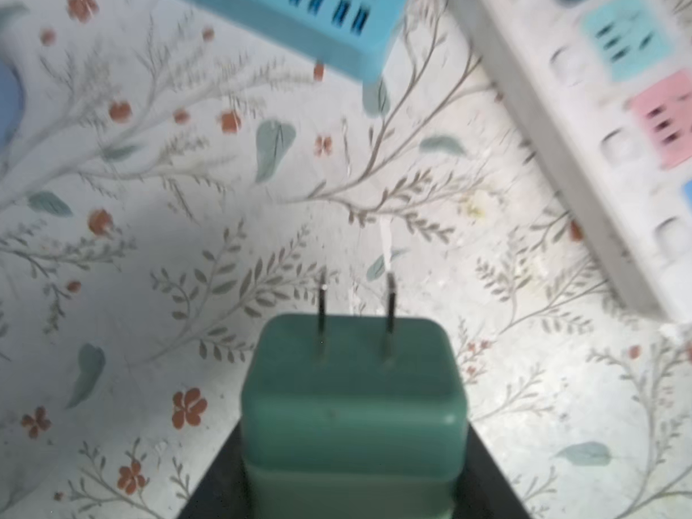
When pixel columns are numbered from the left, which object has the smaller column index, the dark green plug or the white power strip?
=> The dark green plug.
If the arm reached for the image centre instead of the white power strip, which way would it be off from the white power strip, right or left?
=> Left.
